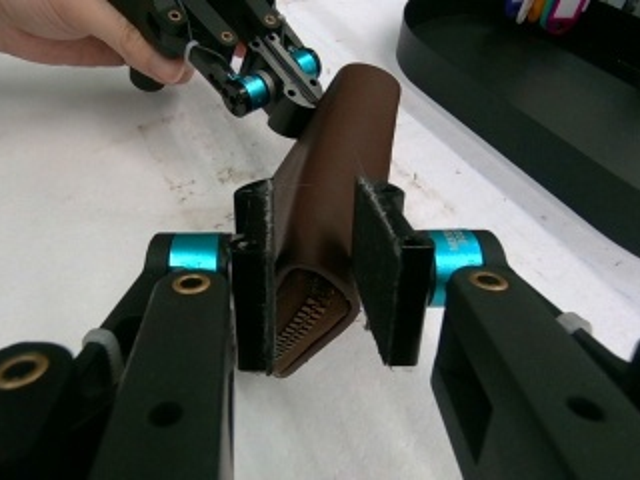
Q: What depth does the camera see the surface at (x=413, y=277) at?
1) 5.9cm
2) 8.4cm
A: 2
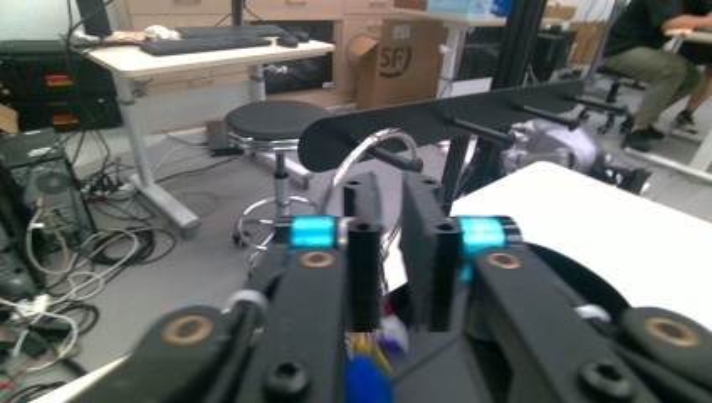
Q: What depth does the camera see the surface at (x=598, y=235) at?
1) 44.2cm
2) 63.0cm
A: 1
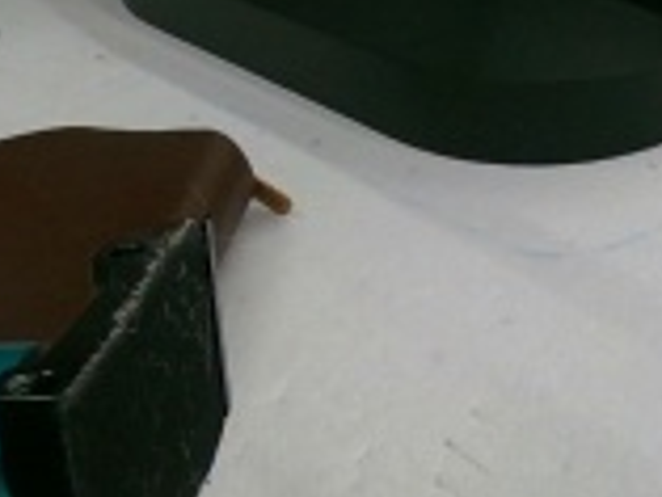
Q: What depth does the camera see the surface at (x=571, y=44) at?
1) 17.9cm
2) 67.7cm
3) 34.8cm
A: 3
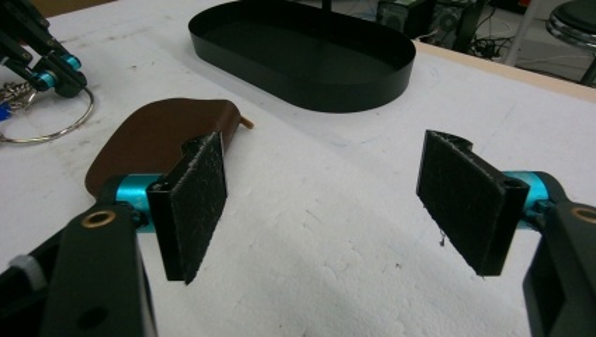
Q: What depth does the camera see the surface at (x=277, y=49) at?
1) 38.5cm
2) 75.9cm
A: 1
